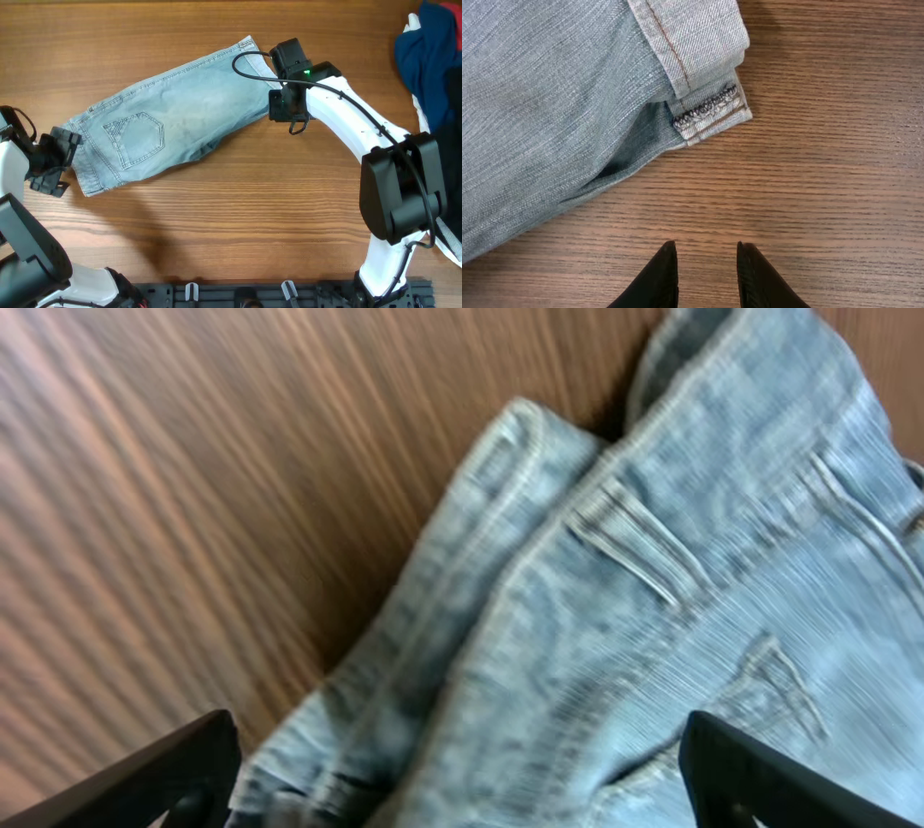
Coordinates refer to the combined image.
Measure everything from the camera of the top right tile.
Looking at the wrist camera feed, what's the up/down separation between the cuffed hem at (708, 102) and the gripper's pointing line? Roughly is fine.
Nudge it 4 cm up.
What's the along-axis gap between the gripper tips and the cuffed hem at (708, 102)? Roughly is fine.
Roughly 5 cm ahead of the tips.
